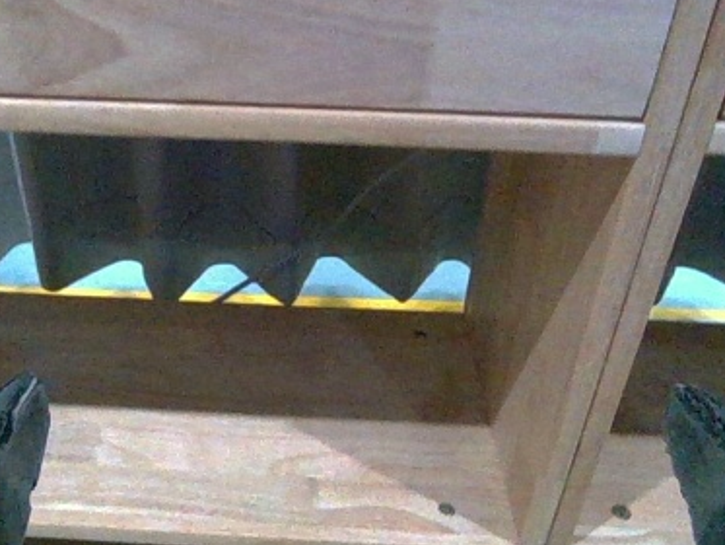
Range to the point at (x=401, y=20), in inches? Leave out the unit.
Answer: 14.6
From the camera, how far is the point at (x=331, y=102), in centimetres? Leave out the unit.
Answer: 39.4
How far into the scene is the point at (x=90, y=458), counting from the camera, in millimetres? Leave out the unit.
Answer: 671
